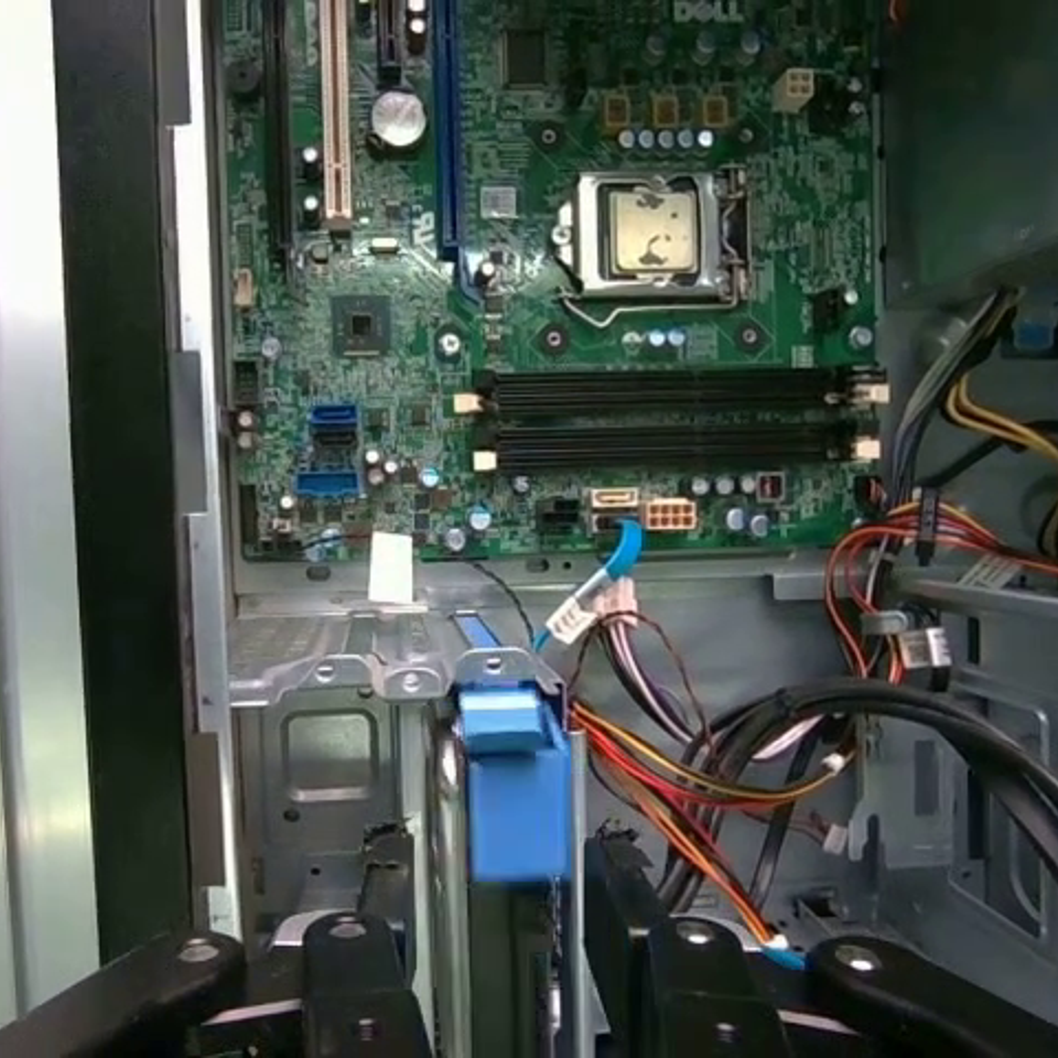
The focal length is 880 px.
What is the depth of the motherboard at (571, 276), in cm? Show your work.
Physical span ≈ 24.5 cm
Edge pixels: (227, 280), (872, 274)
Apparent span = √((872 − 227)² + (280 − 274)²) = 645 px
Depth = focal length × physical span ÷ apparent span = 880 × 24.5 ÷ 645 = 33.4 cm
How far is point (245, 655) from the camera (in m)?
0.234
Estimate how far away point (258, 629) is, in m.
0.288
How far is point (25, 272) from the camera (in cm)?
33.3
